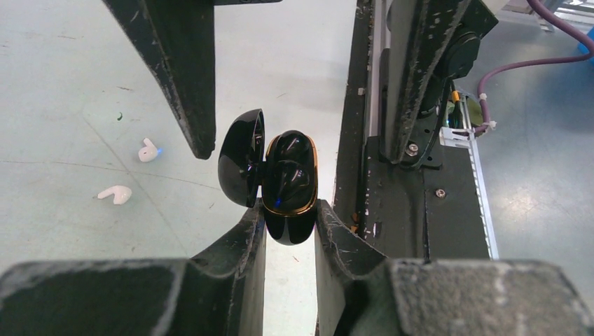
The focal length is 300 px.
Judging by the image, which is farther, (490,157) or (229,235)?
(490,157)

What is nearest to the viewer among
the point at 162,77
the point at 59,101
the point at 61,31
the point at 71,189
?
the point at 162,77

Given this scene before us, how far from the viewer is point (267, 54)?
422 millimetres

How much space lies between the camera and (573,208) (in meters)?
0.317

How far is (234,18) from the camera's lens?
464 millimetres

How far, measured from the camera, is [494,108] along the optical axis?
1.296 feet

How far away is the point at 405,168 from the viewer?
1.064 ft

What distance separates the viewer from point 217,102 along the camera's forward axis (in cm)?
36.5

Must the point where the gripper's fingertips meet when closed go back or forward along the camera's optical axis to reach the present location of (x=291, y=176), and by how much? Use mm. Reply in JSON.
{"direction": "back", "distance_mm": 31}

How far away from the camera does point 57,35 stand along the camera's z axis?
41.1 cm

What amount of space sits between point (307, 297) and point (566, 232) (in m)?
0.271

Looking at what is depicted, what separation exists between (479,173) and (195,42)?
0.322 metres

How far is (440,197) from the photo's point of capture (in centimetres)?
30.8

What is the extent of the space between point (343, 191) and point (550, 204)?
0.222 metres

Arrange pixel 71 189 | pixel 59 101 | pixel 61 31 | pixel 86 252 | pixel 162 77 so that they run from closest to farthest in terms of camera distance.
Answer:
1. pixel 162 77
2. pixel 86 252
3. pixel 71 189
4. pixel 59 101
5. pixel 61 31

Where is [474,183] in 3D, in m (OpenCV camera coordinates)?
(0.189, 0.016, 0.322)

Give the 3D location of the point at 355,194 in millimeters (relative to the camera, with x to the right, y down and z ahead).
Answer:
(60, 27, 320)

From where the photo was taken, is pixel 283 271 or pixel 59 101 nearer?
pixel 283 271

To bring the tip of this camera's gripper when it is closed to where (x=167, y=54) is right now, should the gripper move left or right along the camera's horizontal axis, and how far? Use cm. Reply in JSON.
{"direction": "left", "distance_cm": 4.6}

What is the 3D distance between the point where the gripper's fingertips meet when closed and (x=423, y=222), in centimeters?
19.4

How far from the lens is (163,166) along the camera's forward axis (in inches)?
12.20

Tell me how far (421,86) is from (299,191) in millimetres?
59

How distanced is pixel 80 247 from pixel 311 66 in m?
0.334

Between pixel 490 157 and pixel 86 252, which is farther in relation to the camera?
pixel 490 157

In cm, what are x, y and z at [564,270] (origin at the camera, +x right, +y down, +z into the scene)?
(24.7, 9.5, 27.8)

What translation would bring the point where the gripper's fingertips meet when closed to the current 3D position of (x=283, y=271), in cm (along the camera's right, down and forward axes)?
(-1.1, 7.2, 11.2)

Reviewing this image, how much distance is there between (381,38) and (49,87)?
1.480ft
